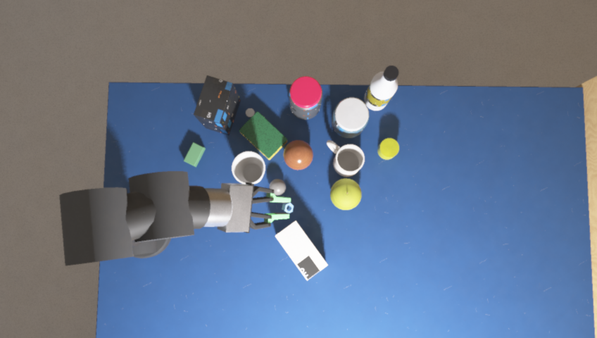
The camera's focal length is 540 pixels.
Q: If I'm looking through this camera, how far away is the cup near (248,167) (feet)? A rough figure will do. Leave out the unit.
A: 4
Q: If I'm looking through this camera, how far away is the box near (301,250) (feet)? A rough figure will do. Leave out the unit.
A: 4
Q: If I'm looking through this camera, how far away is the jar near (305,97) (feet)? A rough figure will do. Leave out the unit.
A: 4
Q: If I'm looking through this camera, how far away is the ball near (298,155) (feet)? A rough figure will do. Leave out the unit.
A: 4
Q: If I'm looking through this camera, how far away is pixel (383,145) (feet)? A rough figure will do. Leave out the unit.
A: 4
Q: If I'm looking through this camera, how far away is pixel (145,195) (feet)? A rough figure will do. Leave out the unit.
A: 3
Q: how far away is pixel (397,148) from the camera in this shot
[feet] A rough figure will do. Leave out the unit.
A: 4
